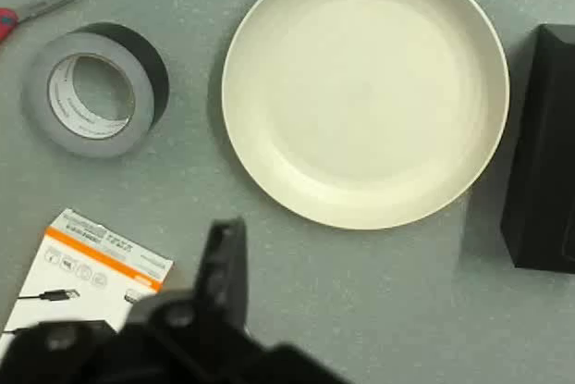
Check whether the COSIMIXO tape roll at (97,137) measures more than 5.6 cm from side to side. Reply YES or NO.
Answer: YES
